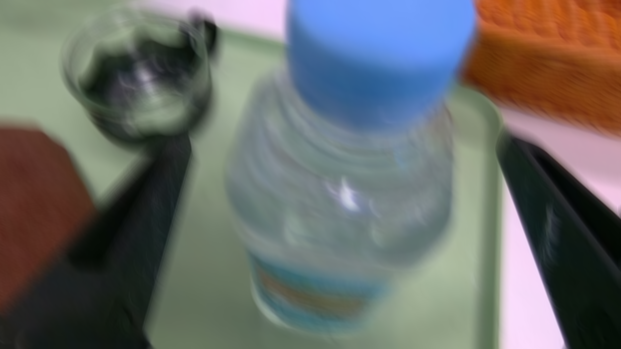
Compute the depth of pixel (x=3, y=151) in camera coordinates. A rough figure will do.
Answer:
Somewhere near 7 in.
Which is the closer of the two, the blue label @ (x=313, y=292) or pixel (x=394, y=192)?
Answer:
Pixel (x=394, y=192), by the look of it.
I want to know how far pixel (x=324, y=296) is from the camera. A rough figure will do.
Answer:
Depth: 5 in.
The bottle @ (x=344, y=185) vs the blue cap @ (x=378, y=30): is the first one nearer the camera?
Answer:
No.
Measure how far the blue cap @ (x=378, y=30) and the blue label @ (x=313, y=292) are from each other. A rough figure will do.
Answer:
About 3 in, straight-line.
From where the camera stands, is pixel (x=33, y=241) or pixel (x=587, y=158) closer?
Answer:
Should be pixel (x=33, y=241).
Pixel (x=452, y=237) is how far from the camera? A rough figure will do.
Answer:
Roughly 9 in from the viewpoint.
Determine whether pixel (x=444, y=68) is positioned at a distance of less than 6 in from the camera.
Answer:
Yes.
